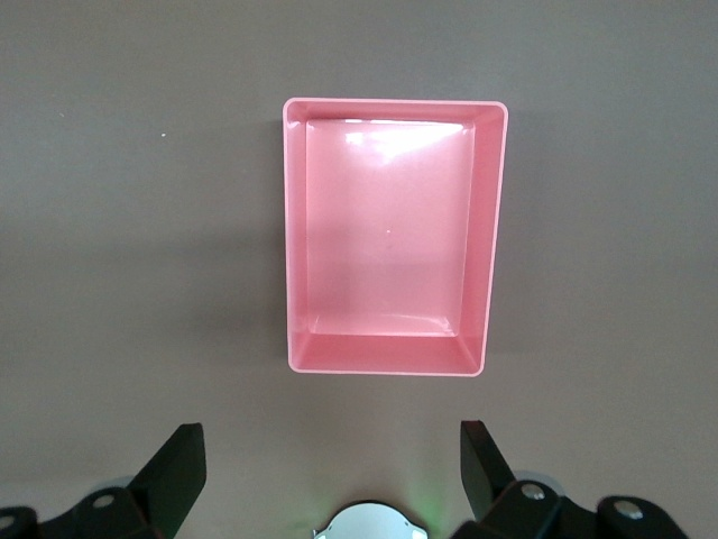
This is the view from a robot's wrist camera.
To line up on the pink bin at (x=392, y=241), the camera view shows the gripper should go up.
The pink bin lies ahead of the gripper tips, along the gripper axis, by 17 inches.
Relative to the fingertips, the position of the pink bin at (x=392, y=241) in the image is higher.
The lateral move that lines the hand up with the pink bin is 2 inches right.
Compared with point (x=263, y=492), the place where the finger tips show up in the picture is higher.
